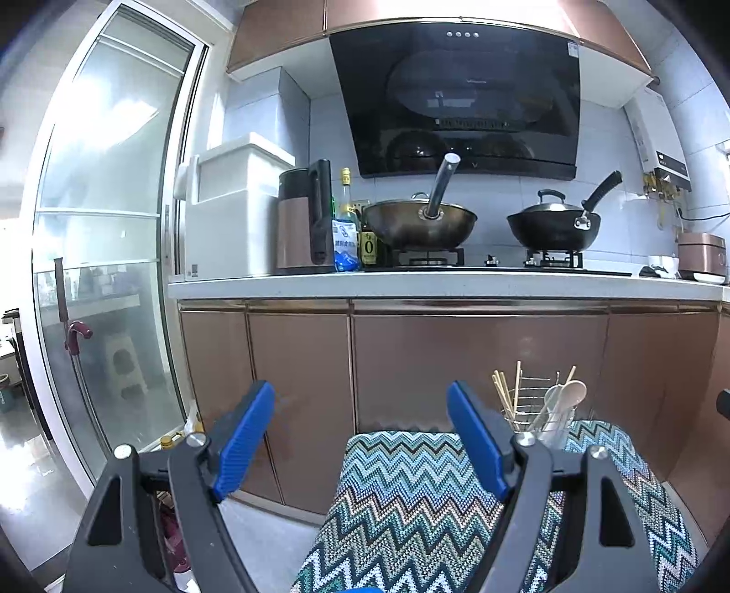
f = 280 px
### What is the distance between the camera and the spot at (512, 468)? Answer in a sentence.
The picture puts the spot at (512, 468) at a depth of 0.064 m.

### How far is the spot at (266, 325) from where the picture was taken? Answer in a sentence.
The spot at (266, 325) has a depth from the camera of 0.618 m.

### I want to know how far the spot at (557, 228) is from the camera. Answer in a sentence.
From where the picture was taken, the spot at (557, 228) is about 0.603 m away.

